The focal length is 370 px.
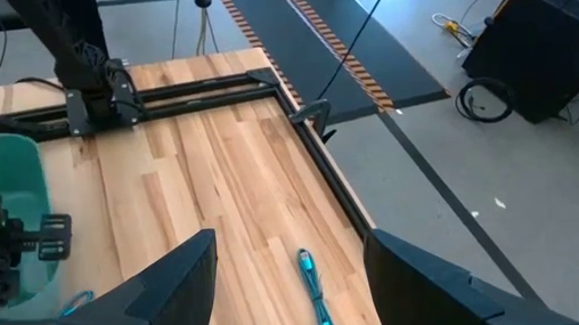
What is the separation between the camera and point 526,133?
2.315 metres

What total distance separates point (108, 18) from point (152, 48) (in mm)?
467

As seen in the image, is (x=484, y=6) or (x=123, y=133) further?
(x=484, y=6)

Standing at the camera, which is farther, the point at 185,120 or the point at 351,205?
the point at 185,120

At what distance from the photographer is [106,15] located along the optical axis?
8.283ft

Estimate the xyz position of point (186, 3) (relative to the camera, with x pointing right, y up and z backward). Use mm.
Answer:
(-775, 1183, -2769)

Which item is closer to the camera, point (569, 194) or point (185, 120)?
point (185, 120)

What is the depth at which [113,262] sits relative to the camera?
547 mm

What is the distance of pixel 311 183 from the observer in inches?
28.08

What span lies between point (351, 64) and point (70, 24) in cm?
213.1

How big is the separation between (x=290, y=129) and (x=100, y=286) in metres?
0.468

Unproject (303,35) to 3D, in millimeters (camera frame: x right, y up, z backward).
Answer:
(93, 877, -2637)

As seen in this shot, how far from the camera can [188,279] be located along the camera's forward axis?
0.240ft

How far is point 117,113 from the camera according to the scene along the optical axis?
70.7 centimetres

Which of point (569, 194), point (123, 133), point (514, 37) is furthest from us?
point (514, 37)

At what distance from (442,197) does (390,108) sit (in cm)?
63.8

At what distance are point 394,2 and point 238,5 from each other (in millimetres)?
1295

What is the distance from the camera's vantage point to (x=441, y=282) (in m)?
0.074

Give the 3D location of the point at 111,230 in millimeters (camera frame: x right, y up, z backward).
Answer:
(-291, -112, -579)

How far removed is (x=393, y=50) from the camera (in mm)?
2683

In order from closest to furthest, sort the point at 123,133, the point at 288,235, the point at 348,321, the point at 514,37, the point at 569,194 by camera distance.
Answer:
the point at 348,321 < the point at 288,235 < the point at 123,133 < the point at 569,194 < the point at 514,37

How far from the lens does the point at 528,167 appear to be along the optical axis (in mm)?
2129

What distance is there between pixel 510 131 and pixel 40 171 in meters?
2.444
